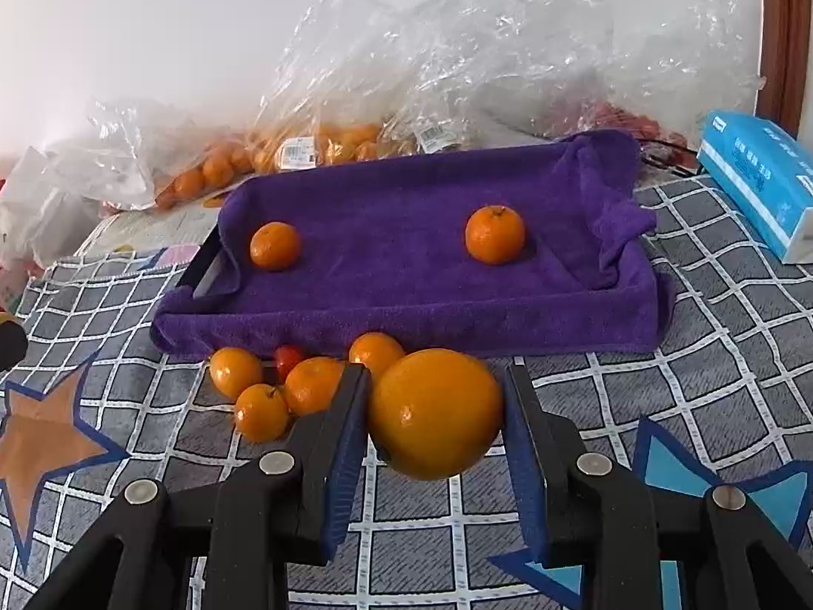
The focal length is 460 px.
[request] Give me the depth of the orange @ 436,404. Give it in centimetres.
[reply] roughly 10.0 centimetres
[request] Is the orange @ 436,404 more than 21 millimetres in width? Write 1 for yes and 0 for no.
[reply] 1
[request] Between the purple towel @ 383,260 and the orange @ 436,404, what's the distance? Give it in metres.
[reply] roughly 0.251 metres
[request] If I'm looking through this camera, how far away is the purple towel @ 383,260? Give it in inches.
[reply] roughly 13.6 inches
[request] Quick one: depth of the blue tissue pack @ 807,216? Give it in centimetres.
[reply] roughly 24.2 centimetres
